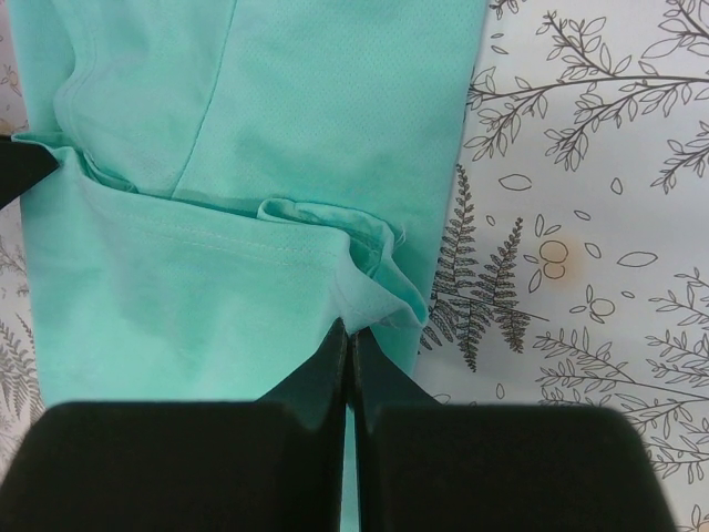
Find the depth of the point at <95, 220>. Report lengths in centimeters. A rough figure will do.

That's 22cm.

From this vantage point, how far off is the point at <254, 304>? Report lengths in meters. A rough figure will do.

That's 0.19m.

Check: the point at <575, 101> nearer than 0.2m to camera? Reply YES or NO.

YES

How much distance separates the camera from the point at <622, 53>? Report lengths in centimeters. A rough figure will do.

Close to 13cm.

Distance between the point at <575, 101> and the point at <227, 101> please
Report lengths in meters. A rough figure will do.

Roughly 0.13m.

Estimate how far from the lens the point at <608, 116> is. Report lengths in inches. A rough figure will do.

It's roughly 5in from the lens.

